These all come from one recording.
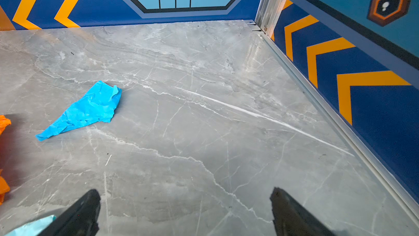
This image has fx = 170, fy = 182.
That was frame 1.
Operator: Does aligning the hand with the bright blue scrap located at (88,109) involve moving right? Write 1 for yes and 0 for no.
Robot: 0
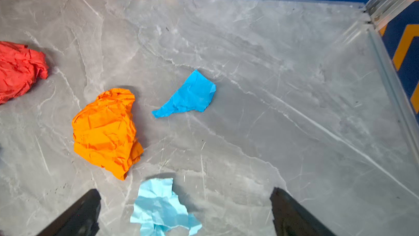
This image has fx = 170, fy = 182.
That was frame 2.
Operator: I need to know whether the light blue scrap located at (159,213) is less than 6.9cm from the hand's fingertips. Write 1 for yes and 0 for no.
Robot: 0
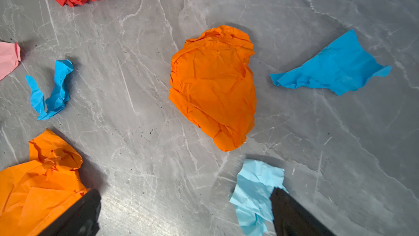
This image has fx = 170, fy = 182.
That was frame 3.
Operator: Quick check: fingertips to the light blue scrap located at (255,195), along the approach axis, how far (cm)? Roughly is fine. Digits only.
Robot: 5
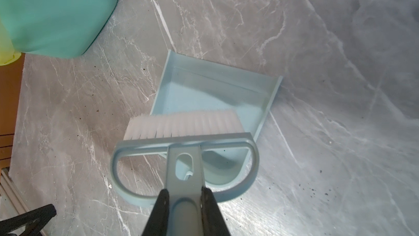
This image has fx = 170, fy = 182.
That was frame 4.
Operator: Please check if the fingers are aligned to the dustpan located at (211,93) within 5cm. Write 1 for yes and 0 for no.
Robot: 1
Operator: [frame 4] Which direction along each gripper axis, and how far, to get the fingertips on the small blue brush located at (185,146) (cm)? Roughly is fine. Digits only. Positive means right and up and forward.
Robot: 0, 1, 2
